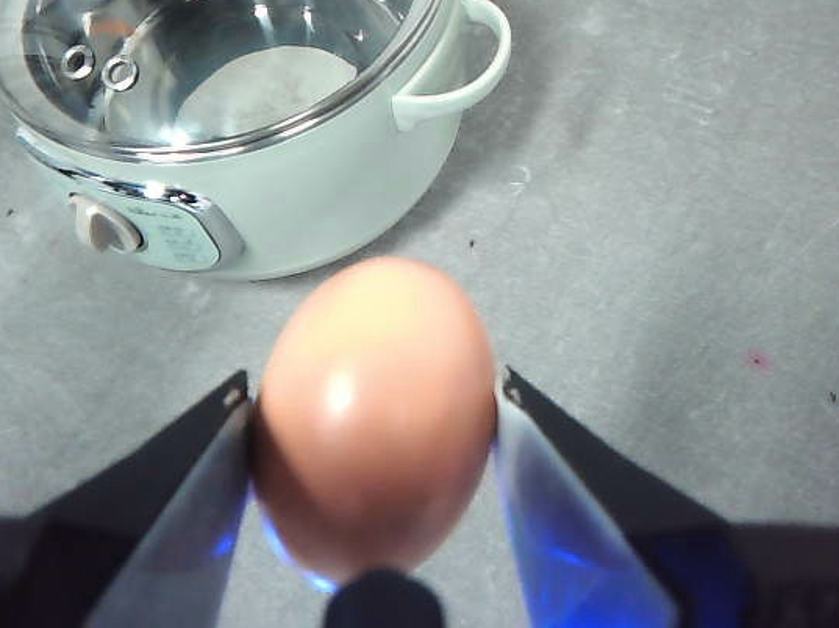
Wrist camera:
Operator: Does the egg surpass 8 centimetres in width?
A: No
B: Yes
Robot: A
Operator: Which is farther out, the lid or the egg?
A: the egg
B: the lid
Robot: B
